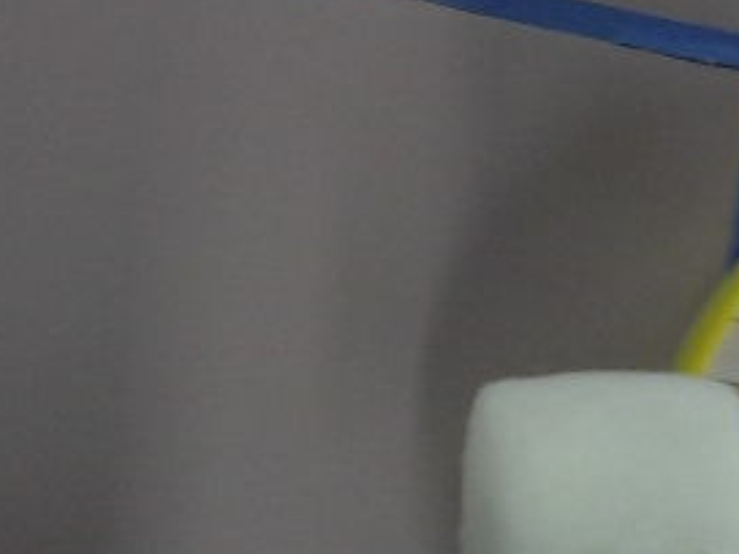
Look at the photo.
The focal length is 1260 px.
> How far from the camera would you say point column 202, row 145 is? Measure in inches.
Close to 12.6 in.
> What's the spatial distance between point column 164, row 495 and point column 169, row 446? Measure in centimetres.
I get 1.2 cm.
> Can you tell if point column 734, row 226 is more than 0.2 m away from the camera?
yep
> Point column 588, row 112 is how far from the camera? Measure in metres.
It's roughly 0.344 m from the lens.
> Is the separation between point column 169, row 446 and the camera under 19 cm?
nope
